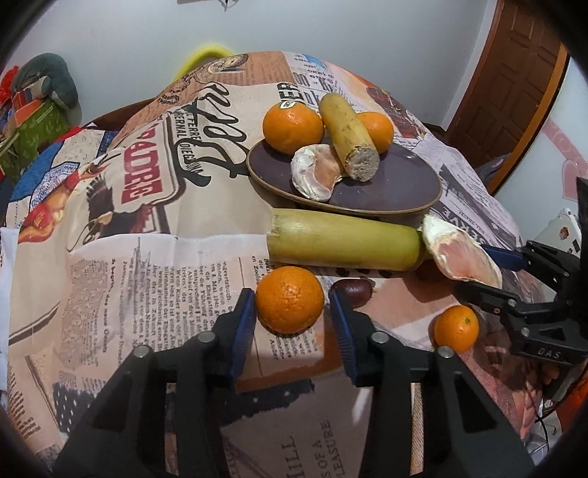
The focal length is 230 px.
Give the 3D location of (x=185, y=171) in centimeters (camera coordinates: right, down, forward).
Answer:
(-9.8, -5.9, 18.1)

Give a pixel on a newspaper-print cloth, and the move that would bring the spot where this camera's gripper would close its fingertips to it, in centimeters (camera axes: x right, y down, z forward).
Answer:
(147,257), offset (-9.4, -2.2, -0.9)

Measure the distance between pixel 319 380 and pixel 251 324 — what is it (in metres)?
0.049

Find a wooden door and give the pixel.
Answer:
[515,85]

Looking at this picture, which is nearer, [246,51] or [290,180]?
[290,180]

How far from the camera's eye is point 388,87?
1.347m

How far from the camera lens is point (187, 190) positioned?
0.539 ft

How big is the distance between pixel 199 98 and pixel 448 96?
2300mm

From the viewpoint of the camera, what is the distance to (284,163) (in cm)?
21.8

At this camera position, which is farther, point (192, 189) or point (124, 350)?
point (192, 189)

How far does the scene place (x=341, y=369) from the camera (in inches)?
4.30

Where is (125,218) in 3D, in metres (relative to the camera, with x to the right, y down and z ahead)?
(-0.126, -0.014, 0.133)

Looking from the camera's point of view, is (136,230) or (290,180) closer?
(136,230)

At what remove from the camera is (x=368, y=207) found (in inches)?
6.55

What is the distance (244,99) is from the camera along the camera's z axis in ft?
1.023

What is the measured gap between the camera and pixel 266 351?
0.365 ft

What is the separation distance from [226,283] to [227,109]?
0.278 metres

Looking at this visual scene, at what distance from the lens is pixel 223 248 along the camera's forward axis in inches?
5.68

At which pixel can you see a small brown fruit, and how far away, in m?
(355, 287), 0.132 m

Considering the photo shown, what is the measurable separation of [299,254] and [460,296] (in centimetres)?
13.1

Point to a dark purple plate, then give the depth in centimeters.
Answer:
[397, 188], 19.8 centimeters
